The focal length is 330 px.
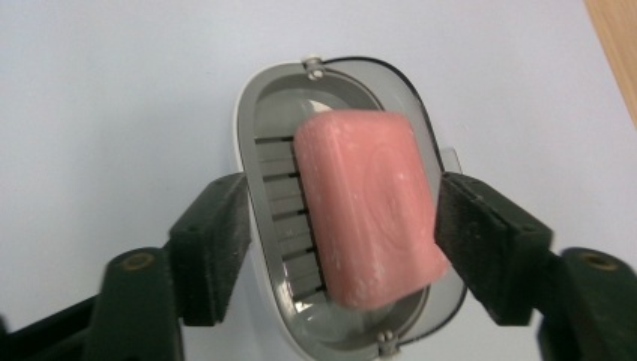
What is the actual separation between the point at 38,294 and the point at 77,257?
24mm

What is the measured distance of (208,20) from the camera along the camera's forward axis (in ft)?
0.642

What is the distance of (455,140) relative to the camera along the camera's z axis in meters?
0.194

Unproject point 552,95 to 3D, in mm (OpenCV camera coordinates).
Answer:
(148, -53, 204)

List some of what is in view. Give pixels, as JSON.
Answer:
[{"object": "oval grey soap dish", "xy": [274, 113]}]

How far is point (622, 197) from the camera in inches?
7.73

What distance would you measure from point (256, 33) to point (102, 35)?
0.291 ft

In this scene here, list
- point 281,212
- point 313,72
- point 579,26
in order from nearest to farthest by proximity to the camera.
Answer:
point 281,212 → point 313,72 → point 579,26

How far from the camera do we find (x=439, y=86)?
0.199 m

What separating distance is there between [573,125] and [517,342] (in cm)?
13.5

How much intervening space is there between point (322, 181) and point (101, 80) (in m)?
0.147

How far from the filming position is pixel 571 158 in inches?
7.80

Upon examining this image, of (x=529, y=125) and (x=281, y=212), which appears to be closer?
(x=281, y=212)

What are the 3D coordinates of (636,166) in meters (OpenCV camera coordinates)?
(0.197, -0.009, 0.201)

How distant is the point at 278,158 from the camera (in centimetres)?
13.3

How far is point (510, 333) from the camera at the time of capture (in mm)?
177

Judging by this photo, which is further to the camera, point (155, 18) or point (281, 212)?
point (155, 18)

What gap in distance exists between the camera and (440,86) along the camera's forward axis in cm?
19.9
